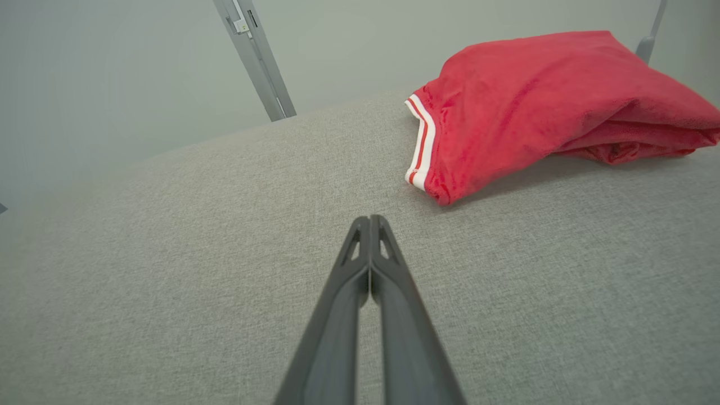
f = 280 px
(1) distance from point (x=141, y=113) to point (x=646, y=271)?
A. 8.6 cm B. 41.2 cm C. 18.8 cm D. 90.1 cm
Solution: D. 90.1 cm
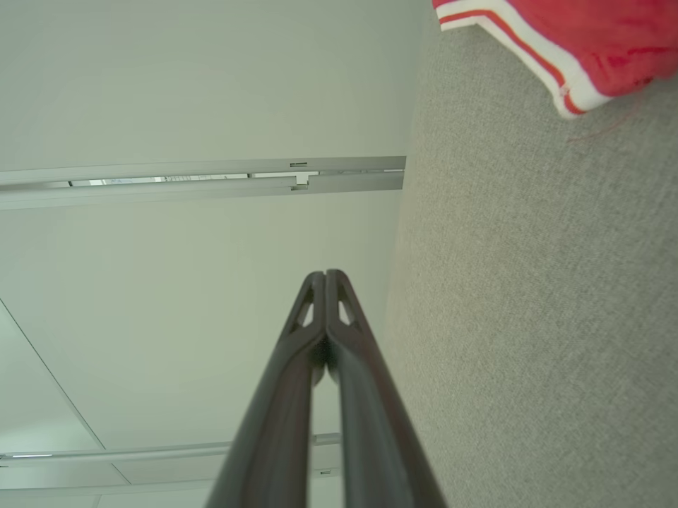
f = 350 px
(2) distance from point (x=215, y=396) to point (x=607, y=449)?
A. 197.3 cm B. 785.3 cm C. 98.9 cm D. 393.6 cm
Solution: C. 98.9 cm
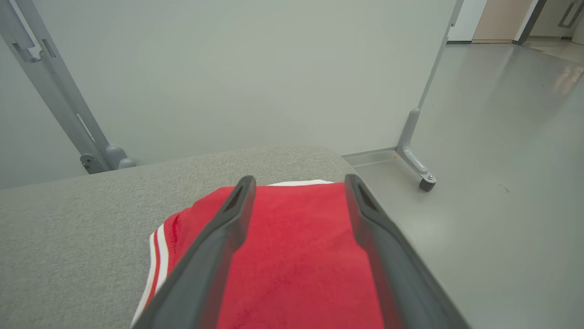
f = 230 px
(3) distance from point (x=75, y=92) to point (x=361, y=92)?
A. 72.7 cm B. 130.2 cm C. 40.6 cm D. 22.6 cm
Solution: A. 72.7 cm
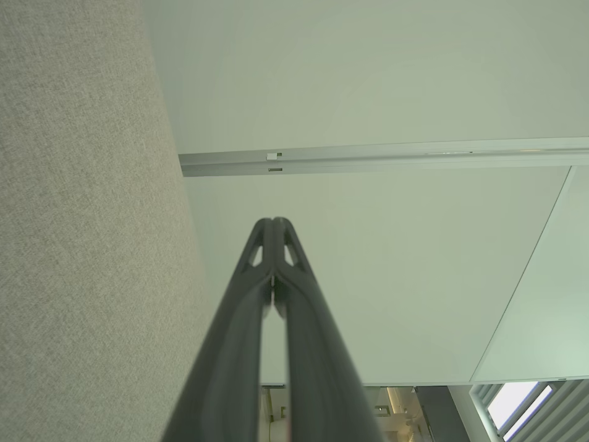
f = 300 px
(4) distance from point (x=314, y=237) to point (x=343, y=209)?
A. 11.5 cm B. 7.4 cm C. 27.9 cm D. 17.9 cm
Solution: A. 11.5 cm
